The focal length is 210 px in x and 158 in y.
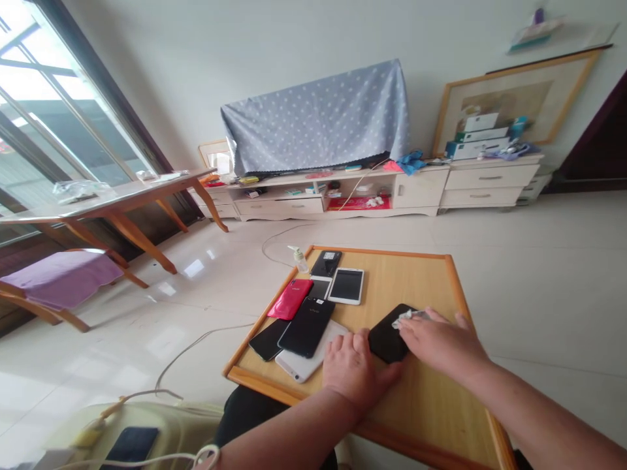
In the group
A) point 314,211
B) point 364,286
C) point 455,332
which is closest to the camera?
point 455,332

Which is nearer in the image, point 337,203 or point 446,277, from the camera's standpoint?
point 446,277

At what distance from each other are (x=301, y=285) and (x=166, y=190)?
1.460 metres

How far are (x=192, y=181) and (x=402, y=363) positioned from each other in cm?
187.7

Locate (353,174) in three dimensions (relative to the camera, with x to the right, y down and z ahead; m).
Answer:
(0.313, -0.648, 1.751)

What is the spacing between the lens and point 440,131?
169.9 cm

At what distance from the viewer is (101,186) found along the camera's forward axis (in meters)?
1.525

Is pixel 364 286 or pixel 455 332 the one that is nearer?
pixel 455 332

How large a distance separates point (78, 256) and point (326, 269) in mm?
1732

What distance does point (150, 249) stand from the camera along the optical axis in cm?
146.4

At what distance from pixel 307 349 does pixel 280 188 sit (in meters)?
1.878

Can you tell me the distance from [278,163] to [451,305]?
6.074ft

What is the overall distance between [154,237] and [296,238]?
1754 mm

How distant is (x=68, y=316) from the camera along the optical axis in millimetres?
1133

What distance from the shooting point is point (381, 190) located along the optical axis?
210.4cm

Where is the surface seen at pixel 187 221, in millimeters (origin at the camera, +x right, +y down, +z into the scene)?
(-1669, -246, 2604)

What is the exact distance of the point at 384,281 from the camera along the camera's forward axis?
57.5 centimetres

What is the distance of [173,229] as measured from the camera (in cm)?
223.8

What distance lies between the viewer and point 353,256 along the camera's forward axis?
2.265 feet

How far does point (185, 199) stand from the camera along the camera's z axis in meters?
2.512

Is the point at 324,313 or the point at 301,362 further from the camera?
the point at 324,313

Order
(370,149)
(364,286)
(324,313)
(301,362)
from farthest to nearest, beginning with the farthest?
(370,149) > (364,286) > (324,313) > (301,362)

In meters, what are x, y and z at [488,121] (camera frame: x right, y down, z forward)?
(1.073, -0.938, 1.456)
